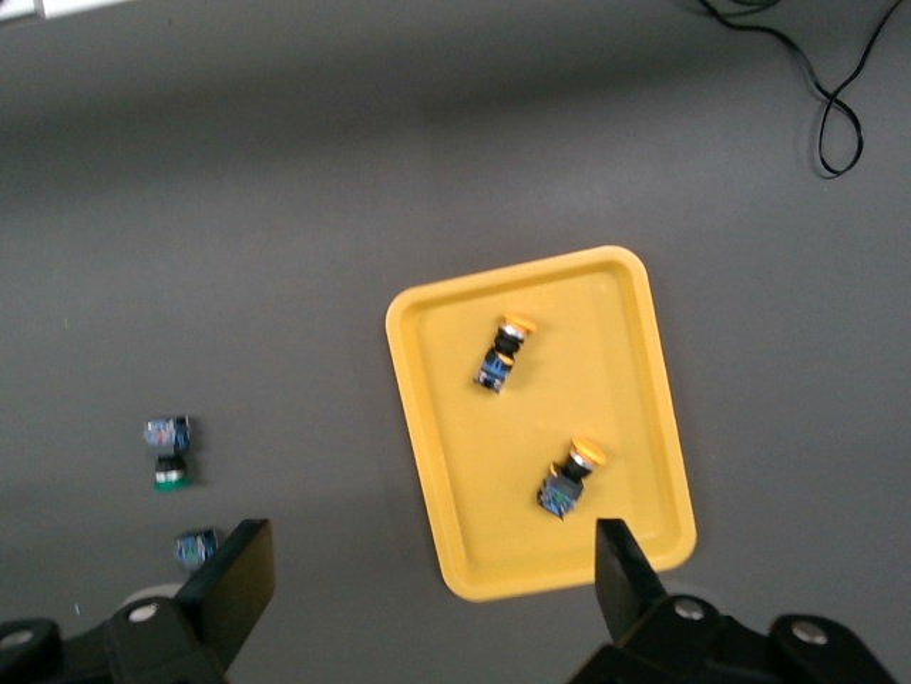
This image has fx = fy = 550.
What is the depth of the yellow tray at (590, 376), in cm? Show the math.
True size ≈ 33.1 cm
Opposite edges: (509, 267), (572, 584)
Size in pixels = √((572 − 509)² + (584 − 267)²) = 323 px
Distance from the camera = focal length × true size / size in pixels = 550 × 33.1 / 323 = 56.4 cm
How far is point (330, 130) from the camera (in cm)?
57.7
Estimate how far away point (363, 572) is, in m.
0.617
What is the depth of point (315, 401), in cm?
60.4
